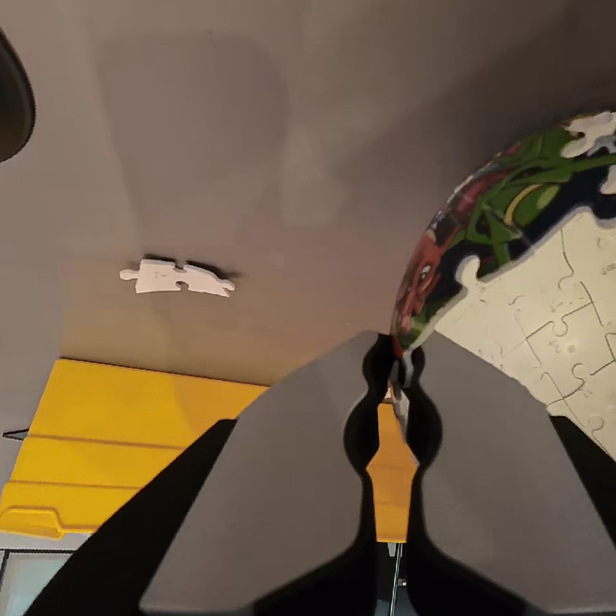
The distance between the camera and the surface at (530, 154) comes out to 10.1 centimetres.
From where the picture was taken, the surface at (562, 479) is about 7.3 centimetres away.
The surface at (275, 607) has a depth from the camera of 6.1 centimetres.
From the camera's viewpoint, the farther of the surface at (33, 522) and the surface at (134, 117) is the surface at (33, 522).
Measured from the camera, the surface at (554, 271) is 17.3 centimetres away.
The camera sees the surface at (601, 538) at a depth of 6.2 centimetres.
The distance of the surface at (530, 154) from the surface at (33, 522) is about 31.6 centimetres.
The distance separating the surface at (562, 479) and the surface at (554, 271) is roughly 11.8 centimetres.
